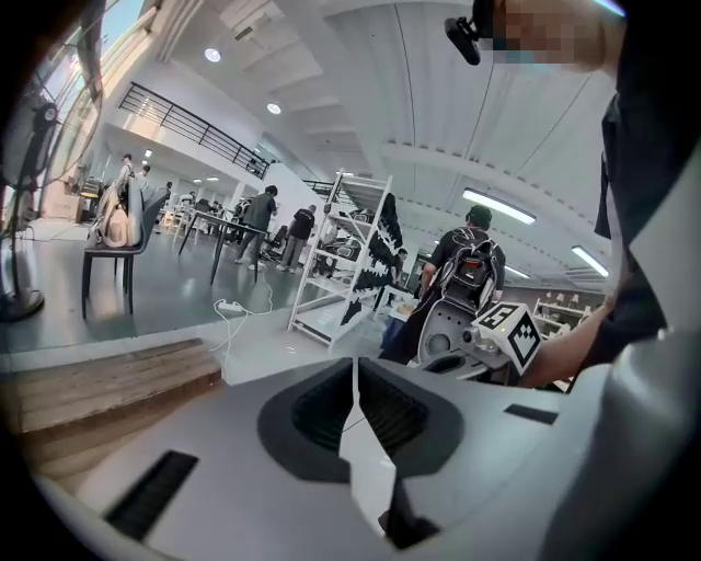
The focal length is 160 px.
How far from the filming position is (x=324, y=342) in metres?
1.951

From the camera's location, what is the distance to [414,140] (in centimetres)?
191.6

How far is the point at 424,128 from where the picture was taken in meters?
1.635

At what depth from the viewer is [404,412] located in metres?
0.062

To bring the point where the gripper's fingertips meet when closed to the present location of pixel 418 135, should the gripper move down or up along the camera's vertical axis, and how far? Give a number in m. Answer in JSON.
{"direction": "up", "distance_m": 1.991}

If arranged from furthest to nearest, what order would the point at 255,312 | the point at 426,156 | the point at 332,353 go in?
the point at 426,156 → the point at 332,353 → the point at 255,312

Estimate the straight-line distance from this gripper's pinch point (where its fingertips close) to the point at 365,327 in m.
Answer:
2.970

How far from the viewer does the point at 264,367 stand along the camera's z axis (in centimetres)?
118.4

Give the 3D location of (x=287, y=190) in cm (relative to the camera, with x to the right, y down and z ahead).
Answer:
(-260.0, -329.9, 565.0)

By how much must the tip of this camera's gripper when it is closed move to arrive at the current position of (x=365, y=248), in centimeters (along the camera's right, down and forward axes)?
(8.9, -34.1, 155.2)

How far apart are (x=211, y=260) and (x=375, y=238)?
272.2 cm

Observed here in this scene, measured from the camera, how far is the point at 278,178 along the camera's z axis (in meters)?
5.646

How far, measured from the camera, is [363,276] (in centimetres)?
178.4

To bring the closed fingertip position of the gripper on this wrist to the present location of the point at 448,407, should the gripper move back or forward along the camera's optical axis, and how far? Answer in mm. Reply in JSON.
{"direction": "back", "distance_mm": 57}

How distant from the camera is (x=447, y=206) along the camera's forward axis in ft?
10.841

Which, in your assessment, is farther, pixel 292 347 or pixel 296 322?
pixel 296 322

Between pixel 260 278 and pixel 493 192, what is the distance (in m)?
4.191

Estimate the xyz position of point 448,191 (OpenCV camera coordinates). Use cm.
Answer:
(180.1, -165.9, 277.2)

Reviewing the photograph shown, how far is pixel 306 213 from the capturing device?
3.703 meters

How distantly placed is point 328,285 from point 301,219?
2.385 m

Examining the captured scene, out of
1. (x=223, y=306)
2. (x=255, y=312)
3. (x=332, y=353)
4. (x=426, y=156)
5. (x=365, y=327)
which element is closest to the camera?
(x=223, y=306)

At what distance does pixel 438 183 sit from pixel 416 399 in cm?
353.1

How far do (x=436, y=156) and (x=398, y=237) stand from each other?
4.641 feet

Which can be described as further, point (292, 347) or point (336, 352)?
point (336, 352)

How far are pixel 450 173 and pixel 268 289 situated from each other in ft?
11.138

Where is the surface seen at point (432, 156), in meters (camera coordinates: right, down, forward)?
(1.129, -1.784, 2.010)

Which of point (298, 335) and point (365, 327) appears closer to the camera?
point (298, 335)
